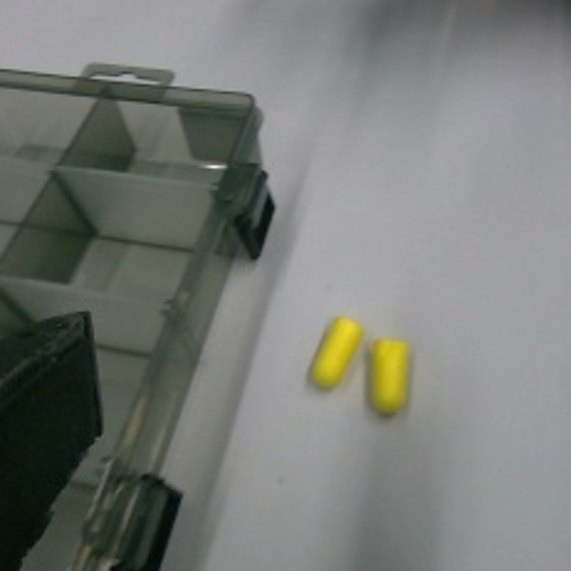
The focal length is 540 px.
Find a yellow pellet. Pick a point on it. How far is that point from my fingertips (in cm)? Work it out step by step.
Where the fingertips would meet: pixel (357, 332), depth: about 11.4 cm
Yellow pellet: pixel (342, 339), depth: about 18.9 cm
Forward = object depth - fingertip depth = 18.9 - 11.4 = 7.5 cm
Right of the fingertips: about 0.1 cm
Down from the fingertips: about 0.8 cm
Straight-line distance = sqrt(forward^2 + right^2 + down^2) = sqrt(7.5^2 + 0.1^2 + 0.8^2) = 7.5 cm
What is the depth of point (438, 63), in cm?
27.8
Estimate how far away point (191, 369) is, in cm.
19.0
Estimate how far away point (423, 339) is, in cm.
20.1
